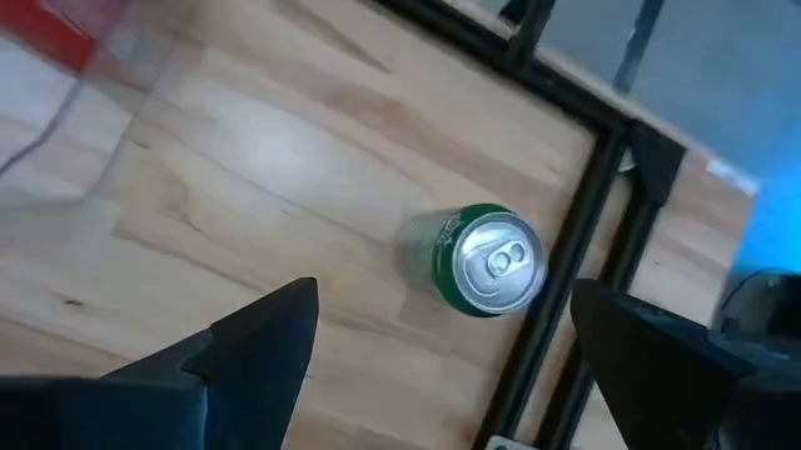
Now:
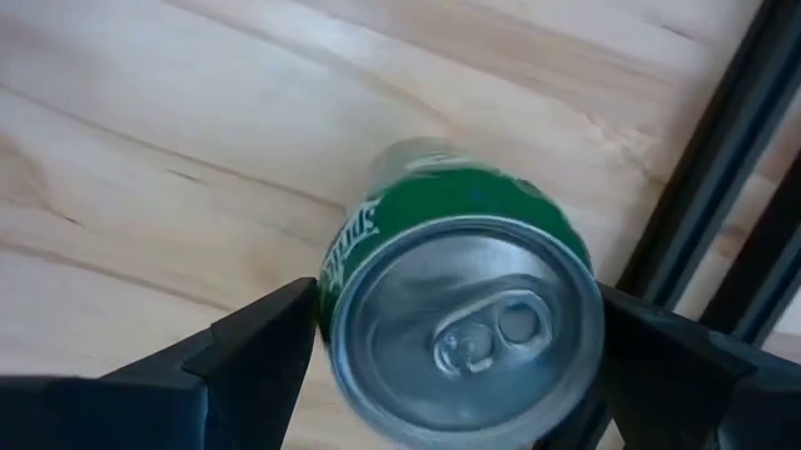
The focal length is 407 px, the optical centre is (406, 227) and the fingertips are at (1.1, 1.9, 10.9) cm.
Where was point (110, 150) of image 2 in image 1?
[239, 189]
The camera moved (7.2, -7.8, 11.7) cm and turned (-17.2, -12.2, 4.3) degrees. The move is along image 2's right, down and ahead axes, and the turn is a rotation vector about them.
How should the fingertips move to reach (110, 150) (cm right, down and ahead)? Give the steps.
Same point in image 1: (239, 189)
Lens distortion: small
Without the rotation = (239, 189) rotated by (17.2, 12.2, -4.3) degrees = (319, 75)
Shift in x = 319 - 110 = 209 px
Pixels from centre = 319 - 406 = -87 px
Depth = (focal length * move right - pixels from centre * move ahead) / shift = (407 * 7.2 - (-87) * 11.7) / 209 = (2930.4 - (-1017.9)) / 209 = 3948.3 / 209 = 18.9 cm
Right of the camera: about -13.9 cm
Down from the camera: about -3.6 cm
Offset = (right, down, depth) - fingertips = (-13.9, -3.6, 18.9) - (1.1, 1.9, 10.9) = (-15.0, -5.5, 8.0) cm
Between the fingers? no
